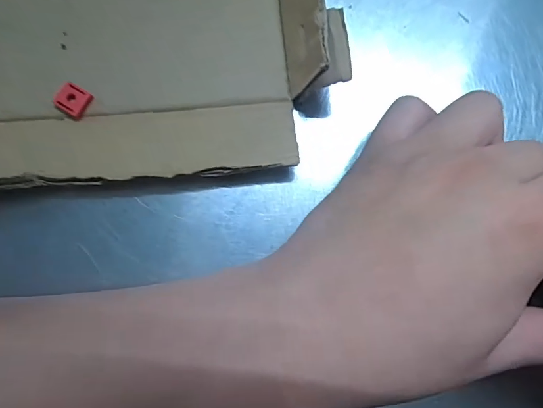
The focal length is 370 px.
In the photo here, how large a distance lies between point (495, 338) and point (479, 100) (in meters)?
0.091

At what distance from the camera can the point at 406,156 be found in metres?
0.139

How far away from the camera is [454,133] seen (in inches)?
5.56

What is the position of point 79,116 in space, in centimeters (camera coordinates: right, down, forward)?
(-9.0, -4.1, 17.2)

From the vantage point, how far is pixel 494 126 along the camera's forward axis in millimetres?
148

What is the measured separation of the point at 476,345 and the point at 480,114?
0.089 metres

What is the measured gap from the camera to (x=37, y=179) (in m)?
0.160

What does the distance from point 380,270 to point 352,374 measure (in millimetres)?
32

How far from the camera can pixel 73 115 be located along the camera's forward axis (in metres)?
0.170

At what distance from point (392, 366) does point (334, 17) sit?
0.140m

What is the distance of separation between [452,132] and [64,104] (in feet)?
0.555

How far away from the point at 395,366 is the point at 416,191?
5.5 centimetres

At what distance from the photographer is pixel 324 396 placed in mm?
109

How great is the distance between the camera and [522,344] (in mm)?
127

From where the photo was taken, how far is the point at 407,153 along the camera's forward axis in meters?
0.141

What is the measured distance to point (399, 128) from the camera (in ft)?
0.502

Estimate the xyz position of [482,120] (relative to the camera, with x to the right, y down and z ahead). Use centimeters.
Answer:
(8.5, -3.3, 14.7)

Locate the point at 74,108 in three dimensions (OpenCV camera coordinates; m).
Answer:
(-0.091, -0.044, 0.169)
